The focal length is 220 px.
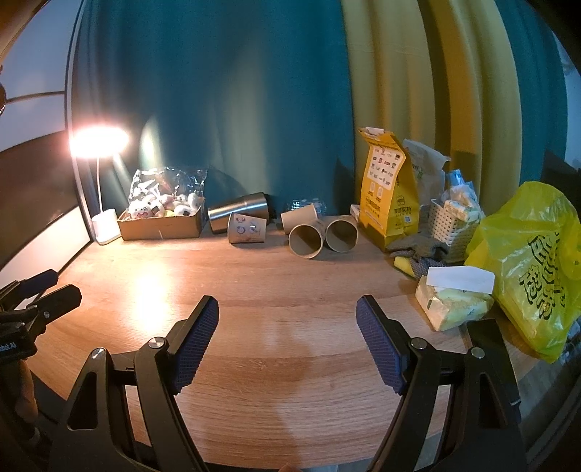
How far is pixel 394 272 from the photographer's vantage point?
1.305 feet

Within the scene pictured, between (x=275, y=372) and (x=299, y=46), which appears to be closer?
(x=275, y=372)

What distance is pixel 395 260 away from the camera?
1.323 feet

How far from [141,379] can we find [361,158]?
64.9cm

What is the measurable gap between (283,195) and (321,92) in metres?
0.306

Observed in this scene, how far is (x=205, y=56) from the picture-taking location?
0.416m

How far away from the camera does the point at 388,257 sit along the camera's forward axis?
17.45 inches

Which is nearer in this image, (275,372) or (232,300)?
(275,372)

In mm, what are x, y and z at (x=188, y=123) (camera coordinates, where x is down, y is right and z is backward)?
(-309, -269, -510)

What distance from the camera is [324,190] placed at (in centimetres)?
62.5

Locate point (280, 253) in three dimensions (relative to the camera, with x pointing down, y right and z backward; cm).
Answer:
(3.4, -1.6, -48.2)

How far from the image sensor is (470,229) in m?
0.351

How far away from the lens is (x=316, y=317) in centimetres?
32.2

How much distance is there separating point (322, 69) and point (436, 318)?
0.606m

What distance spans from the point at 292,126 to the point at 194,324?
560 mm

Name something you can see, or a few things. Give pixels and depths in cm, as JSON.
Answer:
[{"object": "plain cup", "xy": [300, 216], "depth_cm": 52.7}, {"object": "printed cup", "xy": [247, 228], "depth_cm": 49.2}, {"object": "tissue pack", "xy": [454, 301], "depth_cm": 25.4}, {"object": "white basket", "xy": [452, 225], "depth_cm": 35.7}, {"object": "wooden table", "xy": [291, 291], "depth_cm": 37.7}, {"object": "yellow paper bag", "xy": [387, 189], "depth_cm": 41.9}]

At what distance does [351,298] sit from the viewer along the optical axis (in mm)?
353

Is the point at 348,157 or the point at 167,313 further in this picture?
the point at 348,157
